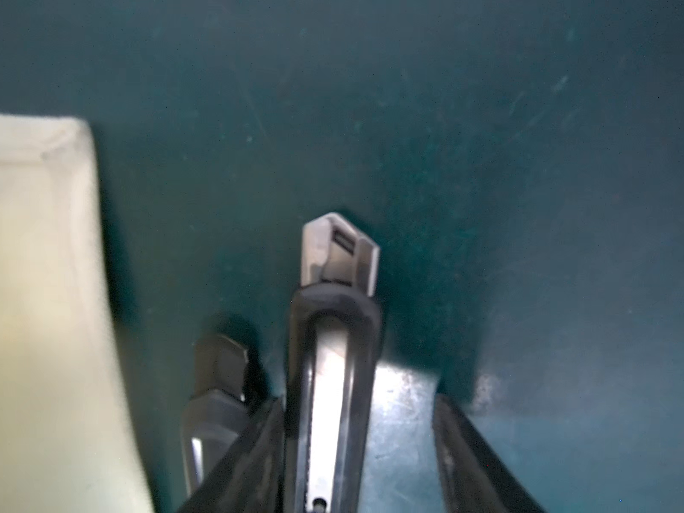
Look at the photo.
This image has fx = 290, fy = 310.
Operator: What's the z-distance of the point at [315, 288] from the camera? Tell me briefly.
Robot: Approximately 8.1 cm.
Operator: Can you tell how far the point at [240, 75] is from the camera? Tell me briefly.
Robot: Estimated at 8.1 cm.
Operator: In this picture, how far from the camera is the point at [630, 445]? Answer in a sentence.
Robot: I'd estimate 8.9 cm.
Operator: Let me know the depth of the point at [248, 387]. Tell me briefly.
Robot: Looks like 9.9 cm.
Operator: Say the depth of the point at [407, 33]. Answer in a sentence.
Robot: It's about 7.2 cm away.
Operator: What distance separates the point at [240, 220] from the camera? Answer in a sentence.
Robot: It's about 9.3 cm away.
